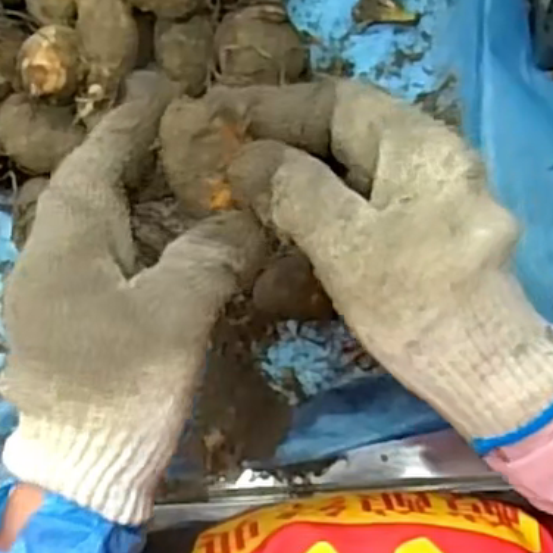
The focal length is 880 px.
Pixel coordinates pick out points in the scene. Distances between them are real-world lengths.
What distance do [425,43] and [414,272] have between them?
0.213 metres

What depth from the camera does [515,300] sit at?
306 millimetres

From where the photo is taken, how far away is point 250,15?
0.427 metres

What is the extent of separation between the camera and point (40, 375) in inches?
11.57

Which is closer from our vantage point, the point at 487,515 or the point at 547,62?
the point at 487,515

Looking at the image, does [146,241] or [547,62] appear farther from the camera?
[547,62]

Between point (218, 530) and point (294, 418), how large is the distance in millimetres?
87

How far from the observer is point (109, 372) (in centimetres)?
29.4

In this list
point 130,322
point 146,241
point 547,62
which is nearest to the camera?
point 130,322

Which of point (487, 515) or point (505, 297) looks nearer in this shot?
point (505, 297)

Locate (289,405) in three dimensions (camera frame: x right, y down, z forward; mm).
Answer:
(6, 65, 454)

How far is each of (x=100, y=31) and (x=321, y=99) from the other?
0.154 m

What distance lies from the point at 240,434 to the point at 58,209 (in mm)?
192

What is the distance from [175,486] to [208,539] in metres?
0.076

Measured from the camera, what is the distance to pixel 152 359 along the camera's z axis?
300 millimetres

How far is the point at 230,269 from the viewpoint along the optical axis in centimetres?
31.4

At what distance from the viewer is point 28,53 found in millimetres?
417

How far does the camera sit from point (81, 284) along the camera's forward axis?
0.982ft

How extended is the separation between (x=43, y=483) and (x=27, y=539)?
0.019 meters

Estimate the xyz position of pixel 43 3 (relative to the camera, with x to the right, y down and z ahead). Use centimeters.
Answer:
(-11.9, -14.0, 43.6)

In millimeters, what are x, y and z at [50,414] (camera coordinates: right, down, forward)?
(-76, 46, 294)

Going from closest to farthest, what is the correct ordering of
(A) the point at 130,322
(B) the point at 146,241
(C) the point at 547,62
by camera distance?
(A) the point at 130,322 → (B) the point at 146,241 → (C) the point at 547,62

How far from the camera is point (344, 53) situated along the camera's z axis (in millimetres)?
464
